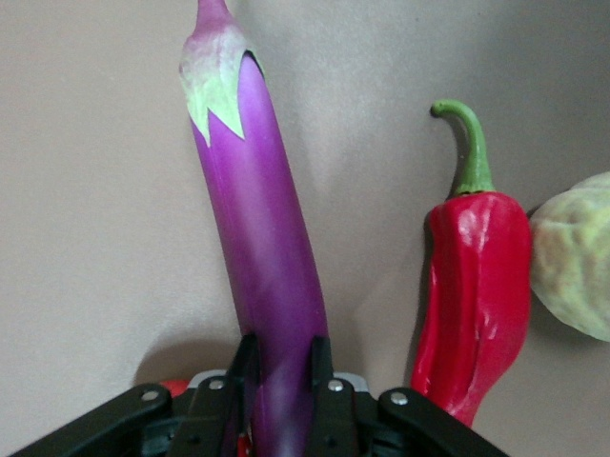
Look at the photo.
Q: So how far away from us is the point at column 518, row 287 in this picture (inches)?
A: 5.9 inches.
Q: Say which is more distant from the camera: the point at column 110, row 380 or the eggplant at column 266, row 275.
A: The point at column 110, row 380.
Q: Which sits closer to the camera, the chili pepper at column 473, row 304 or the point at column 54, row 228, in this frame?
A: The chili pepper at column 473, row 304.
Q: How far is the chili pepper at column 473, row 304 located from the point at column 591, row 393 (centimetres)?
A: 10.7 centimetres.
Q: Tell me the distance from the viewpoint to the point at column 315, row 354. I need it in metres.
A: 0.143 metres.
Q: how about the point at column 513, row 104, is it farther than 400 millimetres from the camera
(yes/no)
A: No.
